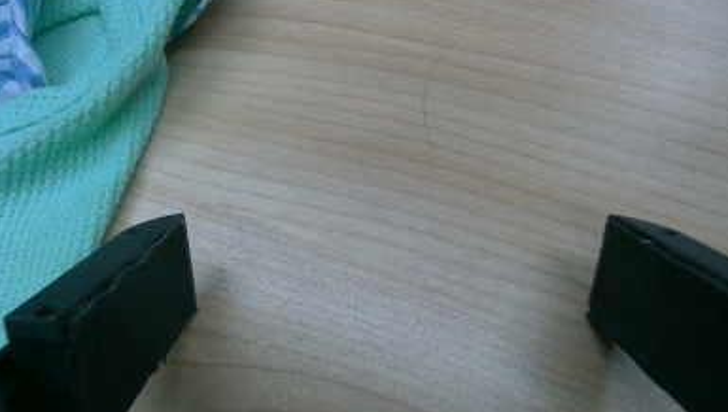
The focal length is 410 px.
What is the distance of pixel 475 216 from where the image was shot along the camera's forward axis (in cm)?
10.5

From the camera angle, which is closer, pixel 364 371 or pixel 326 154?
pixel 364 371

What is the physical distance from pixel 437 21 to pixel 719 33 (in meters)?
0.092

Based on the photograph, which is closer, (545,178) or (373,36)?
(545,178)

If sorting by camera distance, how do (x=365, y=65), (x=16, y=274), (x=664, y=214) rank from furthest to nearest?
1. (x=365, y=65)
2. (x=664, y=214)
3. (x=16, y=274)

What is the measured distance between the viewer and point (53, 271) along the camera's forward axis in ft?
0.281

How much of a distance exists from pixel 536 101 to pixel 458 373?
81 mm

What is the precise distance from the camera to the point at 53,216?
10.2 centimetres

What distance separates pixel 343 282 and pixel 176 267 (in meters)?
0.037

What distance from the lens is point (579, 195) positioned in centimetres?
10.8

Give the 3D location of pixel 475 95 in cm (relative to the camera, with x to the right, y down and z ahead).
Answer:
(3.3, -3.3, 12.3)

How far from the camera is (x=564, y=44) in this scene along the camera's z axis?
133 millimetres

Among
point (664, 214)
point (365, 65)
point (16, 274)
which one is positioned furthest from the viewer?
point (365, 65)

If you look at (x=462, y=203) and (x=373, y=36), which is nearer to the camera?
(x=462, y=203)

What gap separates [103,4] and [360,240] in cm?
11.6

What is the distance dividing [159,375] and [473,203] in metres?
0.083

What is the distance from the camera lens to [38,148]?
10.3 cm

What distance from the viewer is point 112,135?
111 mm

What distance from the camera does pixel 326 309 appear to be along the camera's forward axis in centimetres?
9.4

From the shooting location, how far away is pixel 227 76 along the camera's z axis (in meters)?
0.125

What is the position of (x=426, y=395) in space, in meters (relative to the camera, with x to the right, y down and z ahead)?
(0.013, 0.040, 0.087)

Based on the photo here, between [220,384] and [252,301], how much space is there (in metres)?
0.018

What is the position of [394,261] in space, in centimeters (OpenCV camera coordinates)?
(0.7, 1.3, 10.0)
